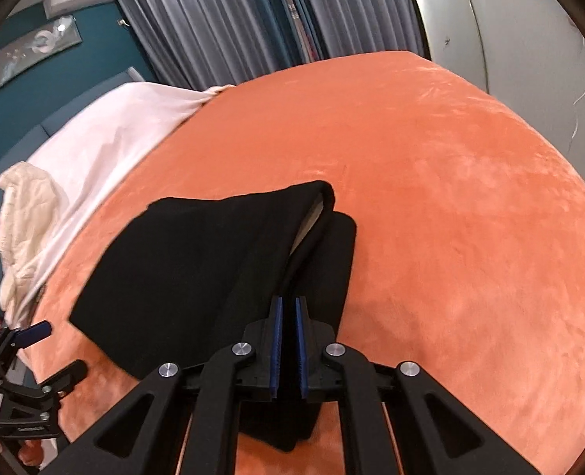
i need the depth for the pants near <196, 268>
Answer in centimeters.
approximately 18.6 centimeters

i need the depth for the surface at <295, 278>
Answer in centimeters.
approximately 15.6 centimeters

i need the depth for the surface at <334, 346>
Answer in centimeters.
approximately 8.0 centimeters

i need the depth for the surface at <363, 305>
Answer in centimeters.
approximately 14.8 centimeters

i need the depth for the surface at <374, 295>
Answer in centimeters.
approximately 15.0 centimeters

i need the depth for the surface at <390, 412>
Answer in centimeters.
approximately 6.2 centimeters

